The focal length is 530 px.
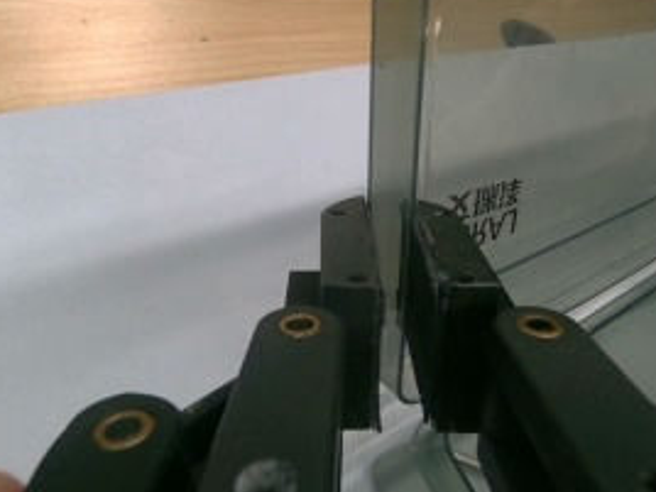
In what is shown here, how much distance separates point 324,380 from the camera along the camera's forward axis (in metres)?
0.063

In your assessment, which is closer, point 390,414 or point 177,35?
point 390,414

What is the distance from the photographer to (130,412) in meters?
0.062

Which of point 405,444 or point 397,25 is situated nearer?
point 397,25

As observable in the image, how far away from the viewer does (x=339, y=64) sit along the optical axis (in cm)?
25.5

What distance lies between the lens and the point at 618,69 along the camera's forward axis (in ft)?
0.546

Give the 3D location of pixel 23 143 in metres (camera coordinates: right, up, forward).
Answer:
(-0.089, 0.030, 0.154)

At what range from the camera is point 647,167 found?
0.190m

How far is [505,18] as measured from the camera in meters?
0.130

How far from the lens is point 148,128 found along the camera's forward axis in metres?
0.171

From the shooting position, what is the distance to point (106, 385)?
0.423ft

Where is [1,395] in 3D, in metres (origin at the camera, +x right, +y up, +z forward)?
(-0.074, -0.034, 0.120)

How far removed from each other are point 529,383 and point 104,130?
0.486 feet

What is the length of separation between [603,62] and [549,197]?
0.044 metres

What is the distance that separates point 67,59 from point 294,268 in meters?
0.124

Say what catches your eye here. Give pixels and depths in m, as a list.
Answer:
- wooden table [55,28]: 0.207 m
- sheet [55,226]: 0.144 m
